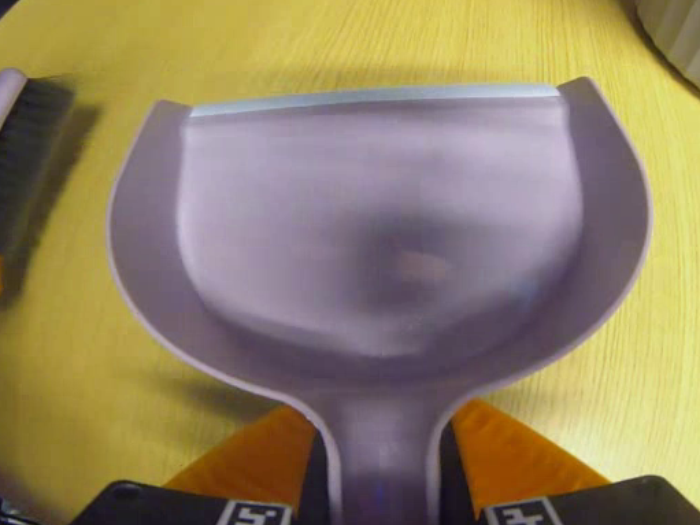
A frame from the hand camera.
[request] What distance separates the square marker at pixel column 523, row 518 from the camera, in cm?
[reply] about 6.6 cm
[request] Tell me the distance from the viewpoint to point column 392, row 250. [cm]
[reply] about 16.6 cm
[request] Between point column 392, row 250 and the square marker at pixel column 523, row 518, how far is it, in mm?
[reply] about 119 mm
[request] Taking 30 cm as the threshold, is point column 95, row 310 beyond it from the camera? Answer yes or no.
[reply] no
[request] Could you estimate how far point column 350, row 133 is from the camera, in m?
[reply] about 0.170 m
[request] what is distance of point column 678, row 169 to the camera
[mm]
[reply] about 190 mm
